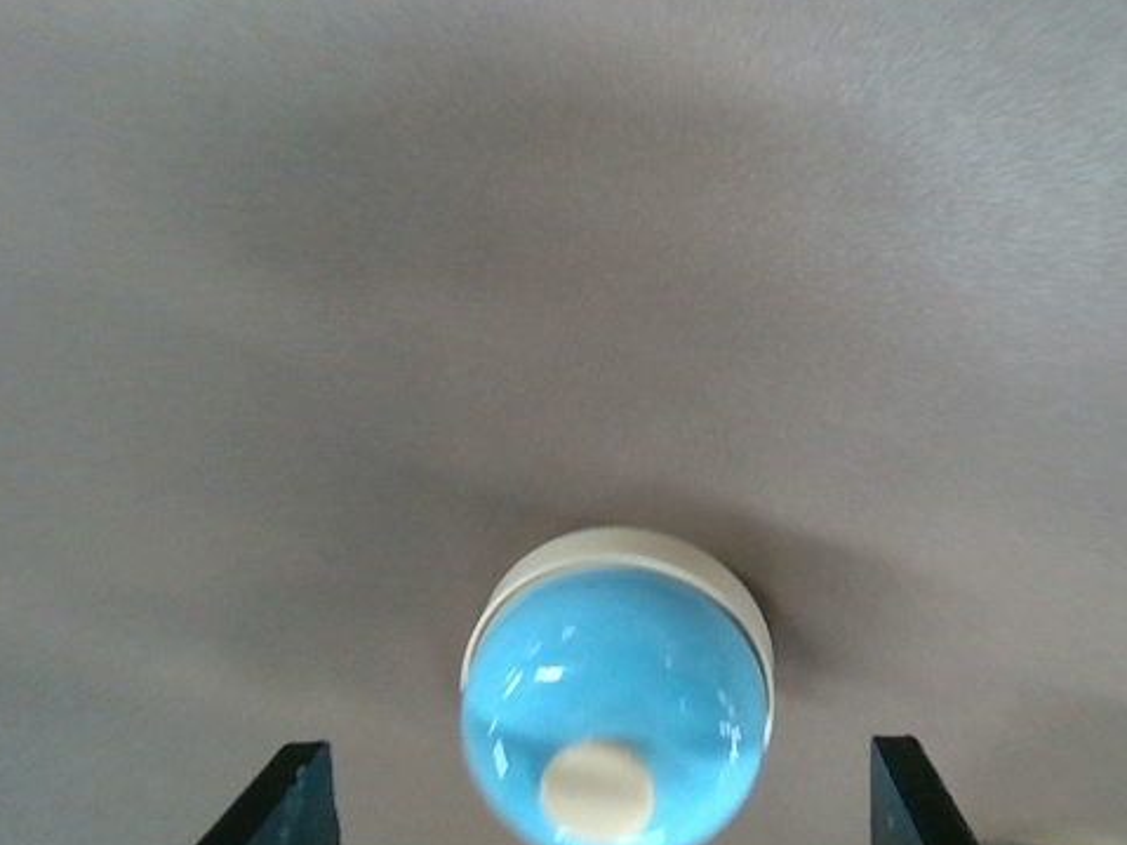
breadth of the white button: 1.9cm
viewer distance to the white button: 15.0cm
